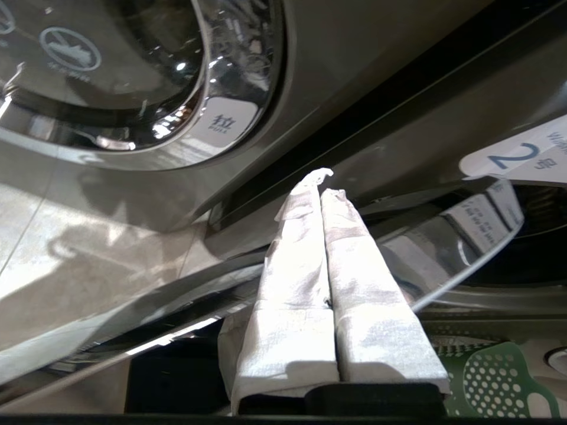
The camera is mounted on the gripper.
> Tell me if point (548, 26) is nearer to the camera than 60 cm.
Yep.
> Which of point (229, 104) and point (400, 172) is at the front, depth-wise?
point (229, 104)
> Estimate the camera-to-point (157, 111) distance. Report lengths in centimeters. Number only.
41.6
